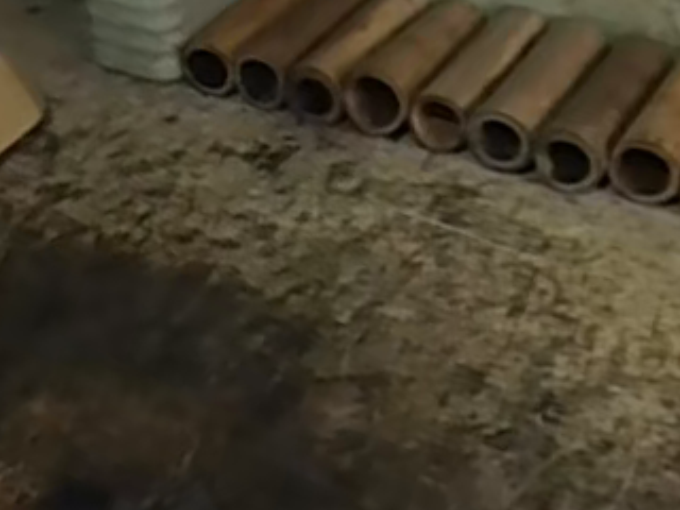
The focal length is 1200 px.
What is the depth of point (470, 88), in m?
1.00
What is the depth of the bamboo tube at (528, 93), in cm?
99.8
